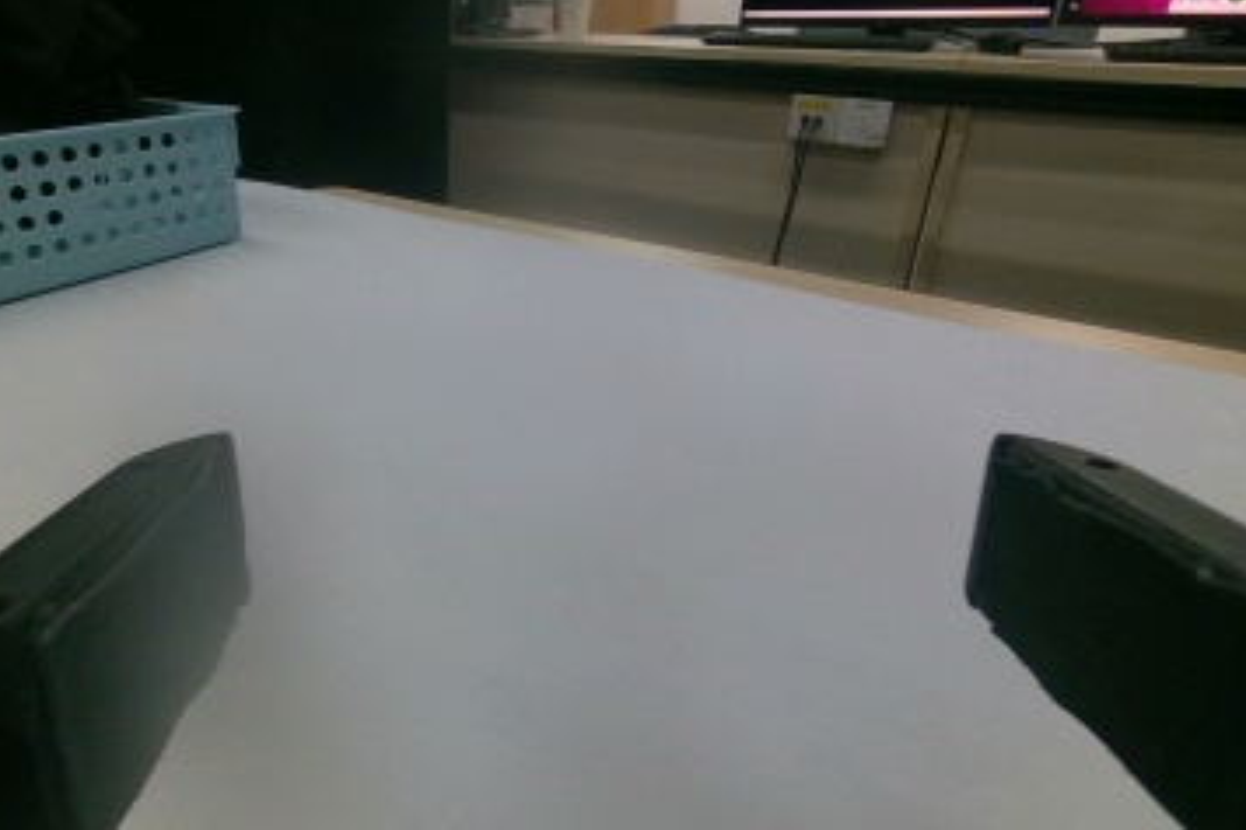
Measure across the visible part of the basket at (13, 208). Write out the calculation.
Real span ~ 8.1 cm
Edges: (2, 136), (27, 295)
Apparent span = sqrt((27 - 2)**2 + (295 - 136)**2) = 161 px
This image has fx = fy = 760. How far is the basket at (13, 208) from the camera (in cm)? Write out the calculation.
Depth = focal length * real span / apparent span = 760 * 8.1 / 161 = 38.2 cm
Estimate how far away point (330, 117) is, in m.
1.217
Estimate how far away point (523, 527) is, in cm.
23.8
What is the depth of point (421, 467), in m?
0.267
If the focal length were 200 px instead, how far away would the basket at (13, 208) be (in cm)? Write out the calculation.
Depth = focal length * real span / apparent span = 200 * 8.1 / 161 = 10.1 cm
